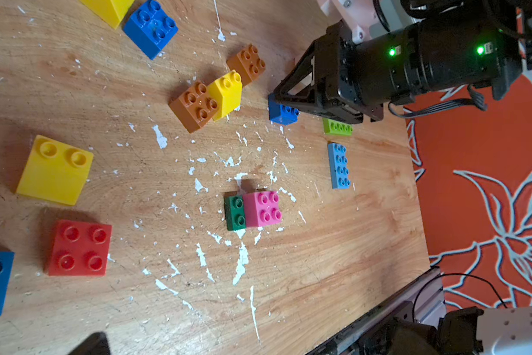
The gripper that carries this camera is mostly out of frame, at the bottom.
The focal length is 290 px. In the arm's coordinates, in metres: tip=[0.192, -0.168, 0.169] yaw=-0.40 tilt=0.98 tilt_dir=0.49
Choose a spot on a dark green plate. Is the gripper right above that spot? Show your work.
Dark green plate: at (235, 213)
Spot straight below the gripper: (100, 298)
Error right in the image ≈ 0.114 m
Error up in the image ≈ 0.065 m
Image right, in the arm's axes = (cos(yaw), sin(yaw)) = (cos(-0.40), sin(-0.40)) = (0.921, -0.389)
Image up, in the arm's axes = (-sin(yaw), cos(yaw)) = (0.389, 0.921)
Move = error right · image right + error up · image up = 0.114 · (0.921, -0.389) + 0.065 · (0.389, 0.921) = (0.130, 0.016) m
Goal = tip + move = (0.192, -0.168) + (0.130, 0.016) = (0.322, -0.152) m
Length of the move = √(0.130² + 0.016²) = 0.131 m
Lined up (within 0.02 m)? 0.131 ≥ 0.02, so no
